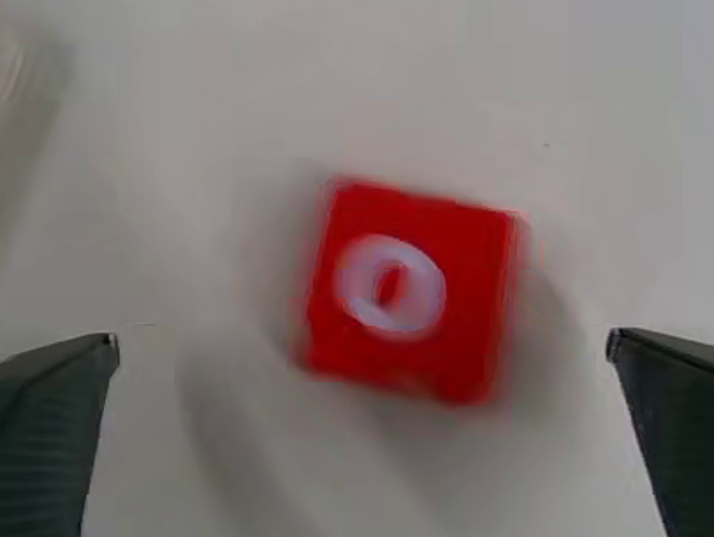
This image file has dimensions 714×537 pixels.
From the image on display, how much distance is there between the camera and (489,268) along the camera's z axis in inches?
4.33

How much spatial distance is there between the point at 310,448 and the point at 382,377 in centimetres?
1.8

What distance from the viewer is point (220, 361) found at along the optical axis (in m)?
0.119

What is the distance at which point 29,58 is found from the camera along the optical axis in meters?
0.129

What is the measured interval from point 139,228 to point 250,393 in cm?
3.6

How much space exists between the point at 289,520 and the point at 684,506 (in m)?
0.061

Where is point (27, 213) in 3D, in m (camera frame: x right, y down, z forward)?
(-0.059, -0.010, 0.122)

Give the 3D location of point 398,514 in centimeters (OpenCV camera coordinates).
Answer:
(0.7, 4.1, 11.3)

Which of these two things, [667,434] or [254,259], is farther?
[254,259]

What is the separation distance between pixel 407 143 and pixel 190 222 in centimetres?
4.1

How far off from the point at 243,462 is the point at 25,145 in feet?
0.229

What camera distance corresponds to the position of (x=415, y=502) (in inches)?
4.43

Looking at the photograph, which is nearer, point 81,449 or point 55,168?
point 81,449

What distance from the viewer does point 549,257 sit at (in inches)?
4.72

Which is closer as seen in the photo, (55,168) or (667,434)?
(667,434)

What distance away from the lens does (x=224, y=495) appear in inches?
4.50

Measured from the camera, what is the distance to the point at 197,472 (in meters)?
0.115

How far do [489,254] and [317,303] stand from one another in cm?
2.9

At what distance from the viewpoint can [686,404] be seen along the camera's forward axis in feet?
0.271

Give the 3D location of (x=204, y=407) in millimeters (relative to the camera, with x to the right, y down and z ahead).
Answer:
(-26, 24, 117)

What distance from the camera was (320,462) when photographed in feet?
0.378
